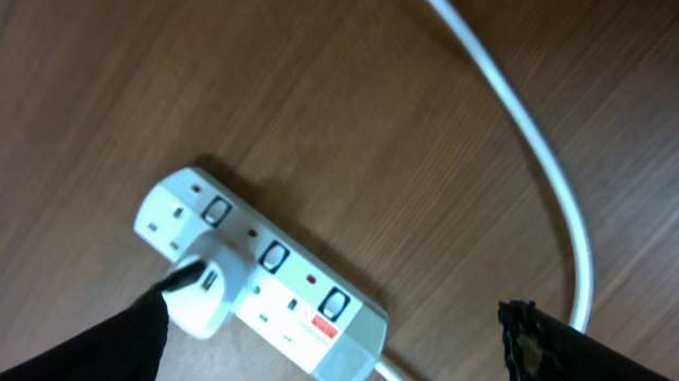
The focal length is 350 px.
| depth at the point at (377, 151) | 26 cm. |
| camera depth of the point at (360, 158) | 26 cm. |
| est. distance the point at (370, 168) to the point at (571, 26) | 16 cm. |
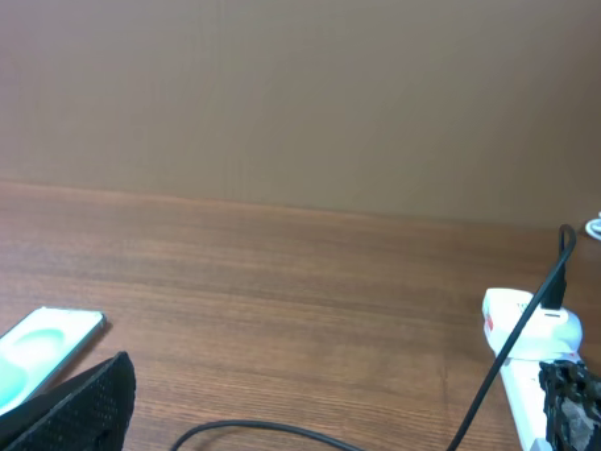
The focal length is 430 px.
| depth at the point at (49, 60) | 63 cm. |
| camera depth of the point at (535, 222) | 61 cm. |
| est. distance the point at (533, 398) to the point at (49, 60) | 71 cm. |
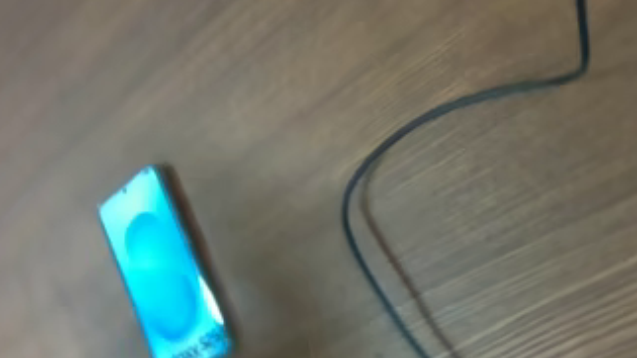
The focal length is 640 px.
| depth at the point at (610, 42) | 32 cm. |
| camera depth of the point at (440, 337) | 36 cm. |
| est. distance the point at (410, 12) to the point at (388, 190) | 11 cm. |
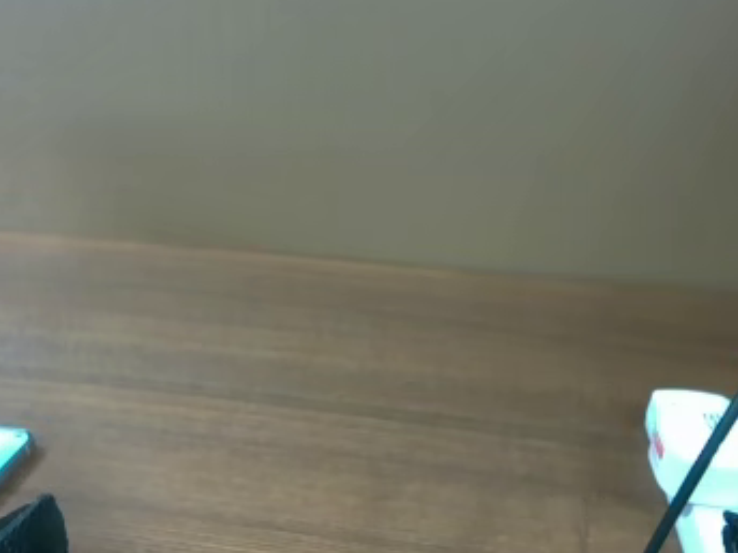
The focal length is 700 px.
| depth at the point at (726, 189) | 59 cm. |
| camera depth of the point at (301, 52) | 59 cm. |
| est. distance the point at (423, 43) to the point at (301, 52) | 10 cm. |
